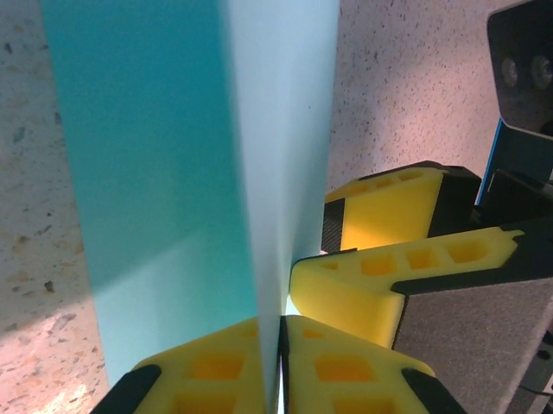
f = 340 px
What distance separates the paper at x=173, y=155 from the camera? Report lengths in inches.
About 2.8 in.
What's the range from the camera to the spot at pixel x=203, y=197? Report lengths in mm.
Maybe 74 mm.
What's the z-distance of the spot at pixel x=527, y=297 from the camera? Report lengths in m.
Around 0.077 m.
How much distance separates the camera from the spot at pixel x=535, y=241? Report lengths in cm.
The depth is 8.6 cm.
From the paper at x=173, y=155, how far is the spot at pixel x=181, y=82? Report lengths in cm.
1.5 cm or so.
